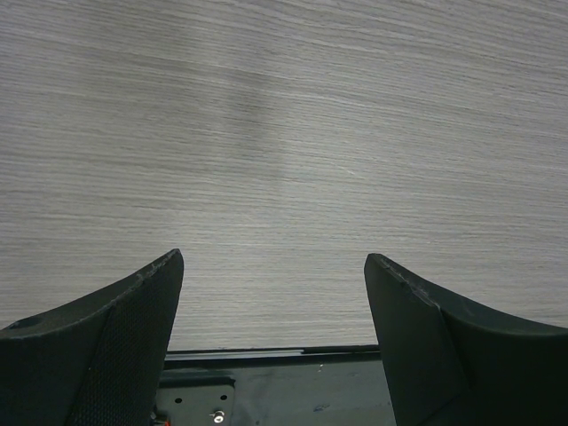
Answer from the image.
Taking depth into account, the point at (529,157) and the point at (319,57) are 21.7 centimeters apart.
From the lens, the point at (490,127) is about 29.1 centimeters away.
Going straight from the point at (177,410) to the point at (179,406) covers 0.4 centimeters.
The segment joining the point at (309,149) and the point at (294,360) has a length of 20.2 centimeters.
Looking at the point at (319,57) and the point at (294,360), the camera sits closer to the point at (319,57).
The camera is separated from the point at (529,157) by 31.2 centimeters.
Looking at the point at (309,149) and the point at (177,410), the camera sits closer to the point at (309,149).
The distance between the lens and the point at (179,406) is 31.6 centimeters.
